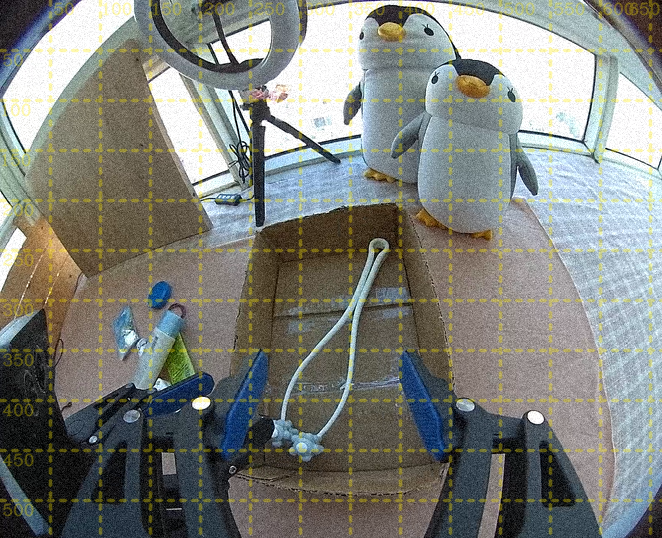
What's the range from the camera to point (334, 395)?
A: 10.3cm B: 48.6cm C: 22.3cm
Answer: C
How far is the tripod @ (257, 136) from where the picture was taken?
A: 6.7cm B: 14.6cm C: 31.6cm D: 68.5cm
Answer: C
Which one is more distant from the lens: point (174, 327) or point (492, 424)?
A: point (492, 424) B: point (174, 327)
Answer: B
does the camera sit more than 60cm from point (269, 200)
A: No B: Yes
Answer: A
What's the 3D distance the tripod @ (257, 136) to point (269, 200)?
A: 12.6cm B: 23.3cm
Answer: A
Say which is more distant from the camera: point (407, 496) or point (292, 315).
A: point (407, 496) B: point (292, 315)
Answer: B
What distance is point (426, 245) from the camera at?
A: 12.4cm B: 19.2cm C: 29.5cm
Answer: C
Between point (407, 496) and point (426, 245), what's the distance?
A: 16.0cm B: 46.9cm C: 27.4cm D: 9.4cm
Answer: C
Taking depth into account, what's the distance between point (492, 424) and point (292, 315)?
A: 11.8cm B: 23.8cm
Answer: B
